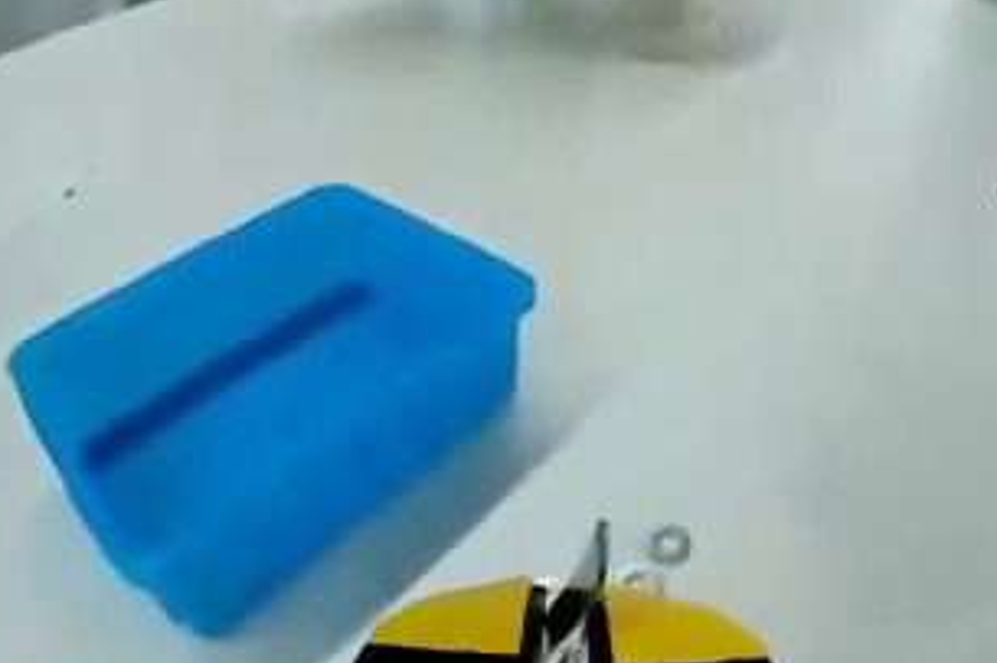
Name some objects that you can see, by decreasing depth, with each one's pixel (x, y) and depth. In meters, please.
blue plastic tray: [233, 409], 0.250 m
metal ring: [668, 547], 0.216 m

